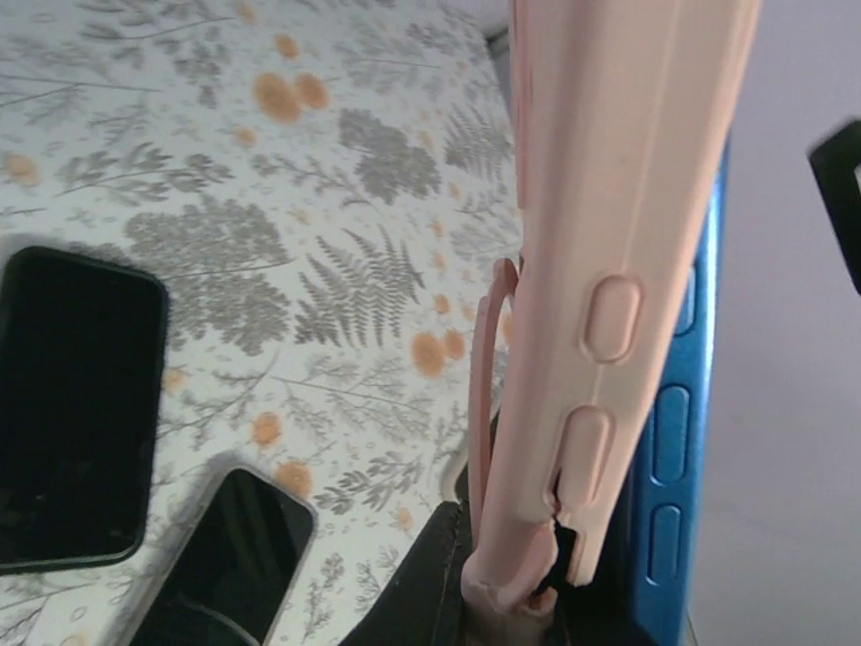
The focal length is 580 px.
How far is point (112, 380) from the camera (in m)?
0.30
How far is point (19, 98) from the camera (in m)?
0.30
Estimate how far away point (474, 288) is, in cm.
59.8
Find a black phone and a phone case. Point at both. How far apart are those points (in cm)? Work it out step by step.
Black phone: pixel (50, 504), depth ≈ 26.6 cm
Phone case: pixel (30, 252), depth ≈ 28.2 cm
Difference in the image plane ≈ 12.0 cm
Depth difference = 28.2 − 26.6 = 1.6 cm
Distance = √(difference in the image plane² + depth difference²) = √(12.0² + 1.6²) = 12.1 cm
